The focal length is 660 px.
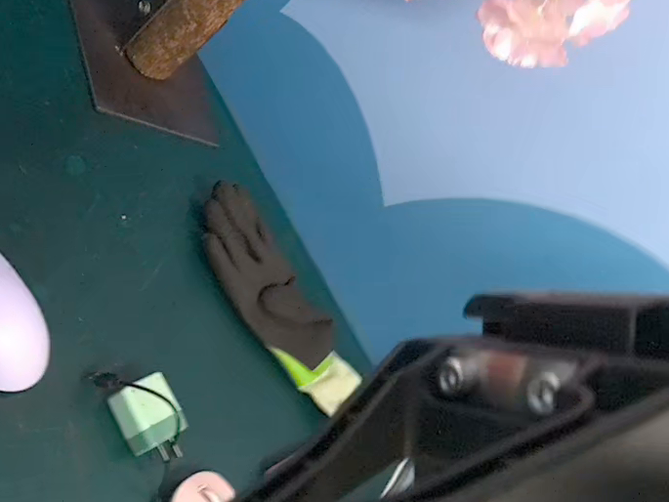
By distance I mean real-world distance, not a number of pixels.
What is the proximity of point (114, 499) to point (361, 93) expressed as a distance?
0.462 meters

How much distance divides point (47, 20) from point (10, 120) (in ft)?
0.357

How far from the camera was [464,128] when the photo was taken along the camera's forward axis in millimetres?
698

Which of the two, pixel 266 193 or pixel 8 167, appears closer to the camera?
pixel 8 167

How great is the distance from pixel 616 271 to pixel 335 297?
0.291 meters

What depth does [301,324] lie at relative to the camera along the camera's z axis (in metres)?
0.637

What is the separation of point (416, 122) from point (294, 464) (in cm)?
62.4

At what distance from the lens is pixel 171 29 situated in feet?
1.951

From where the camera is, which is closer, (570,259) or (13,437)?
(13,437)

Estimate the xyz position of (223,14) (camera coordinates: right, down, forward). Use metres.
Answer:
(-0.097, -0.177, 0.589)

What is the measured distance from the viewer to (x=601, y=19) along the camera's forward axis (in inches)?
20.15

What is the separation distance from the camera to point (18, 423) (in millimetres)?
390

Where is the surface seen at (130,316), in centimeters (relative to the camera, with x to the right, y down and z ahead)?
(-16.0, 5.1, 49.7)

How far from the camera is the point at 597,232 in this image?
683mm

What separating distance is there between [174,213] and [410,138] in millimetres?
266

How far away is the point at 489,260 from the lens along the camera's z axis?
0.728 meters

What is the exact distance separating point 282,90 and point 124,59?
0.614 ft

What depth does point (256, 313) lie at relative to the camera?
59.7cm

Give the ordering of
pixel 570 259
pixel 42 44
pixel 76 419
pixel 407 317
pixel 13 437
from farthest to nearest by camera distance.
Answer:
pixel 407 317, pixel 570 259, pixel 42 44, pixel 76 419, pixel 13 437

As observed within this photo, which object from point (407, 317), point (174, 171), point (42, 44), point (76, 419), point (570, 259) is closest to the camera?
point (76, 419)

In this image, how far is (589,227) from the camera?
0.684m

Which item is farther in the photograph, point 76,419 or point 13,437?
point 76,419

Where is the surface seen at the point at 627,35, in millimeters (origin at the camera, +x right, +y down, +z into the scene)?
(247, -162, 629)
